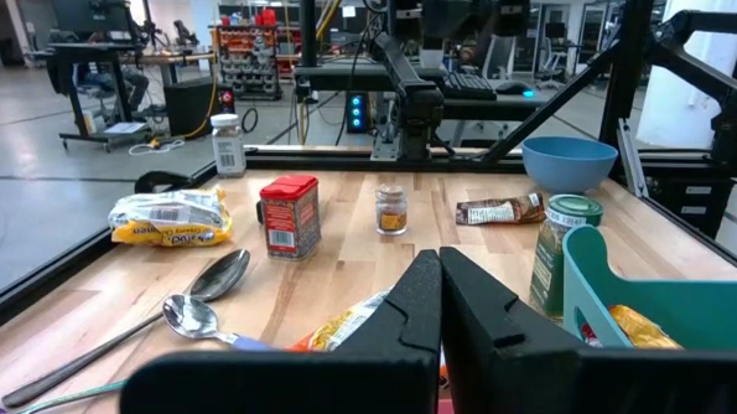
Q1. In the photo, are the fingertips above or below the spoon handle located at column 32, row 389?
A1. above

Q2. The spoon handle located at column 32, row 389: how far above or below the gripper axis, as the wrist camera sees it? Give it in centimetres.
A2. 17.2 centimeters down

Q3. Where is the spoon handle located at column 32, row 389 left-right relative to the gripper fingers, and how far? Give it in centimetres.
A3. 27.2 centimeters to the left

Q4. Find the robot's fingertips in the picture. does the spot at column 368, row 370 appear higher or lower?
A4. lower

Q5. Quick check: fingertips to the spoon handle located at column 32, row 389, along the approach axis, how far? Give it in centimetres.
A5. 12.2 centimeters

